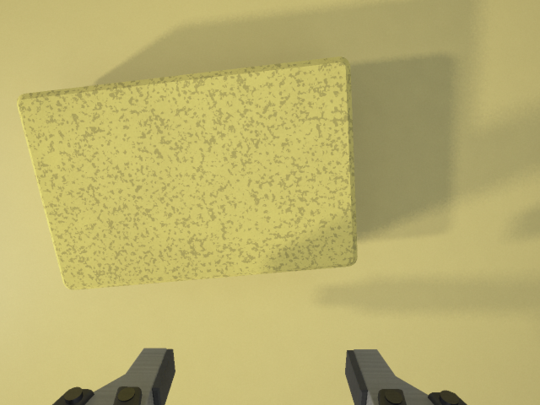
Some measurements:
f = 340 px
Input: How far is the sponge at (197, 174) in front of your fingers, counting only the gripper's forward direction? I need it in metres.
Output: 0.015 metres.
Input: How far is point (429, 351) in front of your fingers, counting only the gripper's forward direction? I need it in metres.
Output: 0.039 metres.
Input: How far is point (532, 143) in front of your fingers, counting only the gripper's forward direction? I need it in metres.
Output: 0.044 metres.
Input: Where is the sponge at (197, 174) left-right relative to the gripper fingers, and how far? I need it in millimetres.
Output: Left: 21 millimetres.
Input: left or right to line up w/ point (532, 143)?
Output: Right.
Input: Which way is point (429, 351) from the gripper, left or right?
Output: Right.
